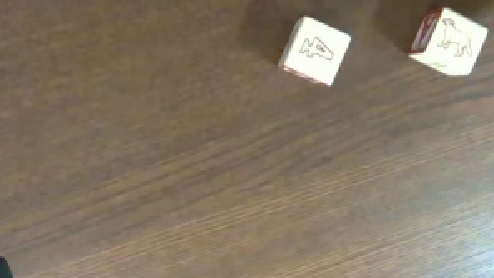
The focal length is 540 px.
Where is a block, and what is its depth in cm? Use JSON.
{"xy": [311, 59], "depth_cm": 30.3}
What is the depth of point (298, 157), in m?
0.333
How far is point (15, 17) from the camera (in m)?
0.312
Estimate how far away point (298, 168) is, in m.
0.333
